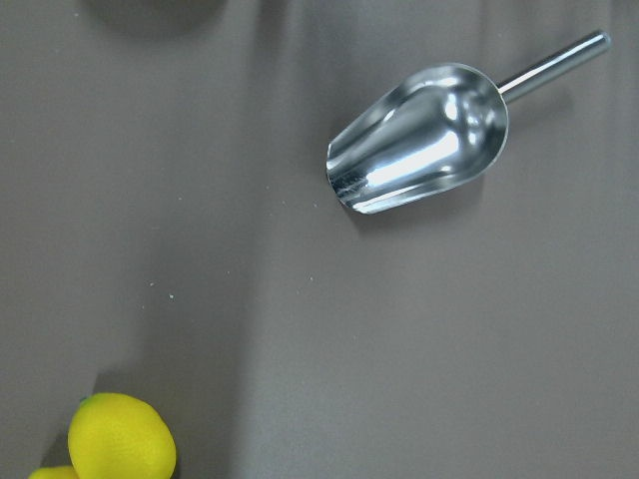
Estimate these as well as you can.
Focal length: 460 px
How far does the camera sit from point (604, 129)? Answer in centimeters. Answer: approx. 40.8 centimeters
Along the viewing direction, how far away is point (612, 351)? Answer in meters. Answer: approx. 0.395 meters
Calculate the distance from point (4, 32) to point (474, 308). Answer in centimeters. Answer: approx. 47.4 centimeters
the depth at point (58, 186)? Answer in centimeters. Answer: approx. 39.2 centimeters
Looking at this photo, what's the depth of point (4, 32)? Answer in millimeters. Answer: approx. 401 millimeters
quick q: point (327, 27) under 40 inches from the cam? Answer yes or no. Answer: yes
